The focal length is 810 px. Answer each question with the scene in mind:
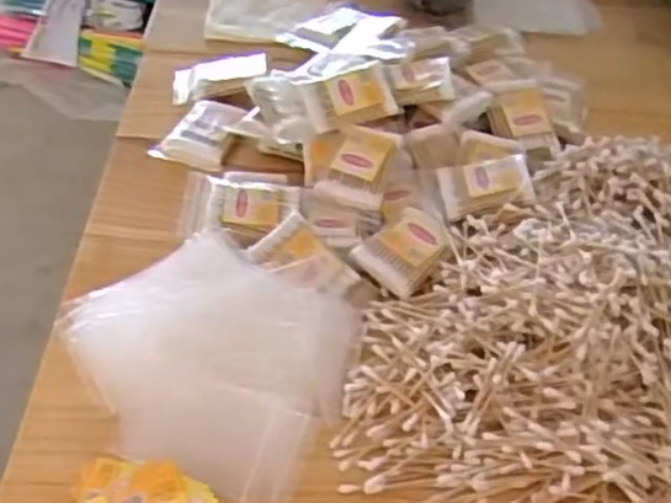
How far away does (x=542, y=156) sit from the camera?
681mm

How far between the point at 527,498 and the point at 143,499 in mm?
234

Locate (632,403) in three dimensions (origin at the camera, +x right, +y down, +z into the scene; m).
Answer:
(0.194, 0.100, 0.531)

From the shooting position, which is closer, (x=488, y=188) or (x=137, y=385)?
(x=137, y=385)

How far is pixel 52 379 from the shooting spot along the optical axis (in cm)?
53.2

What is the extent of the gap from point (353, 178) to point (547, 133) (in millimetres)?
182

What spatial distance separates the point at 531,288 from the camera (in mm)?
554

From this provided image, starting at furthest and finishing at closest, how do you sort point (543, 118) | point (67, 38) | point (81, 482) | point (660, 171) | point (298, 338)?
point (67, 38) > point (543, 118) > point (660, 171) > point (298, 338) > point (81, 482)

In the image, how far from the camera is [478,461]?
20.29 inches

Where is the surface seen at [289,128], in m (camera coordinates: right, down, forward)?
(-0.038, -0.102, 0.678)

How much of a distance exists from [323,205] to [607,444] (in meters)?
0.28

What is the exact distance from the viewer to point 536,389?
53.0 cm

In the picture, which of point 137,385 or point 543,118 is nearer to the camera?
point 137,385

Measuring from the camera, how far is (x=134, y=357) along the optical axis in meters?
0.52

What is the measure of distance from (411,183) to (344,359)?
0.623 feet

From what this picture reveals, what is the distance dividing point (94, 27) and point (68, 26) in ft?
0.18

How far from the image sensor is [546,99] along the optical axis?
75.2cm

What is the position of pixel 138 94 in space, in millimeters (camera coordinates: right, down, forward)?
(-186, -149, 771)

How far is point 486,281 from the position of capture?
1.877 ft

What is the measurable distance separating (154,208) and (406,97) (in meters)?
0.23

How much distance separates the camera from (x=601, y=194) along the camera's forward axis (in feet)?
2.06

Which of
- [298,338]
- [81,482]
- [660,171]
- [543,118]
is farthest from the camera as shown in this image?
[543,118]

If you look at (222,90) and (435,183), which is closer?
(435,183)
